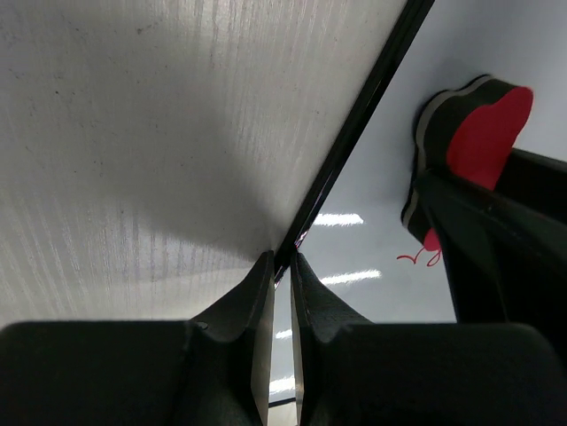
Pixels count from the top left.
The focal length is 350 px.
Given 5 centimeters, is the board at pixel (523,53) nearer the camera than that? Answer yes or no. No.
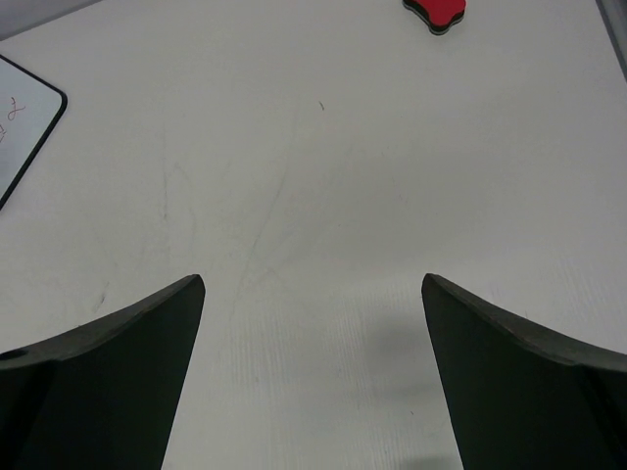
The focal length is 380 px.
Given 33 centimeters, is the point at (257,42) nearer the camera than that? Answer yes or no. No.
